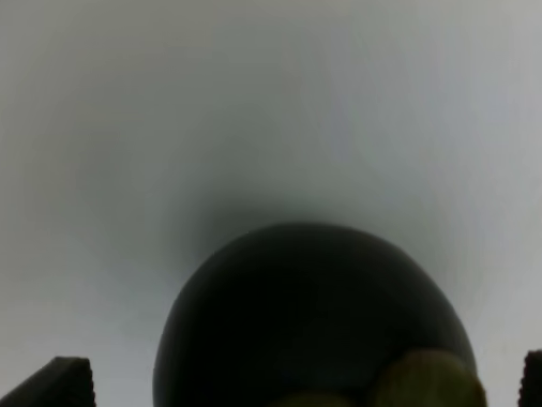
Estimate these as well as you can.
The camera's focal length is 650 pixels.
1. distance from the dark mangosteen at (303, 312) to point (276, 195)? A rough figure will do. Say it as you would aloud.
four centimetres
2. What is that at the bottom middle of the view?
A dark round fruit, likely a mangosteen
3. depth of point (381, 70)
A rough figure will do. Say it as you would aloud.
fourteen centimetres
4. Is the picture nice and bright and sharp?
No, it is rather dim and soft, with little detail in the dark areas.
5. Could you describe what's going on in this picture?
A dark, rounded object that looks like a mangosteen, with brownish-green lobes at its lower edge, sits on a plain pale grey surface. Dark tips, probably the gripper's fingers, poke in at the two bottom corners.
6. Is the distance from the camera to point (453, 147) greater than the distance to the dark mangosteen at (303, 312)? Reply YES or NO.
YES
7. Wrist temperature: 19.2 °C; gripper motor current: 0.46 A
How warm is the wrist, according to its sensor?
The wrist temperature reads 19.2 °C.
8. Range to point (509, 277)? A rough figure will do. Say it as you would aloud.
fifteen centimetres
